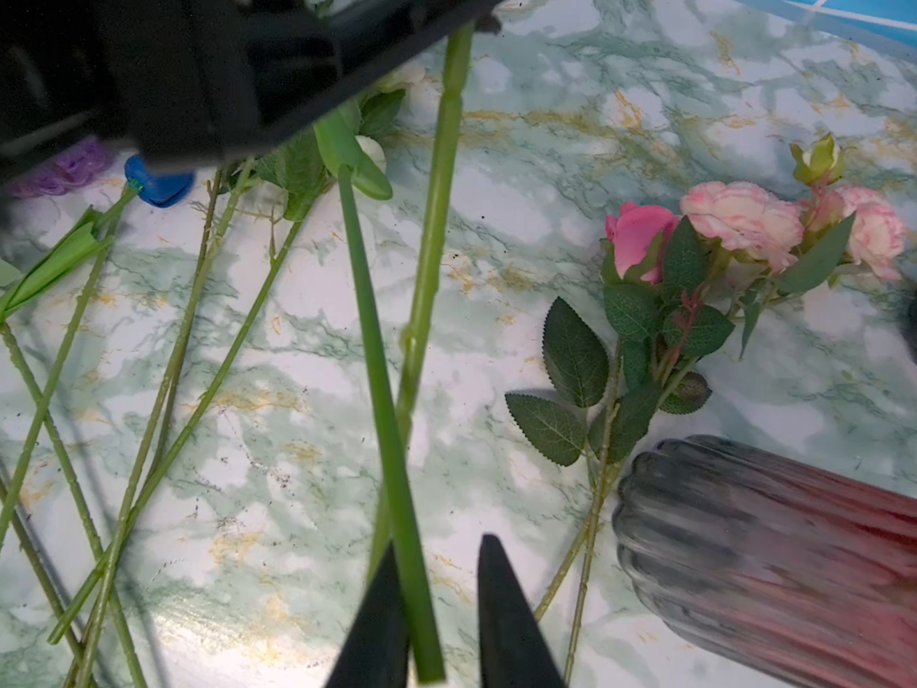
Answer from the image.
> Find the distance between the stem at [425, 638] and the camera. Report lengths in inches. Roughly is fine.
3 inches
